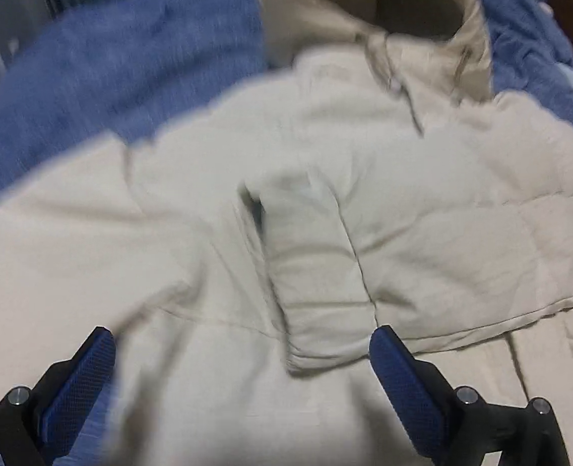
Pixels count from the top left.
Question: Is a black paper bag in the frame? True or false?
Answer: False

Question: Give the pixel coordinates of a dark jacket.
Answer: Not in this picture

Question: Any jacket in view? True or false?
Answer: True

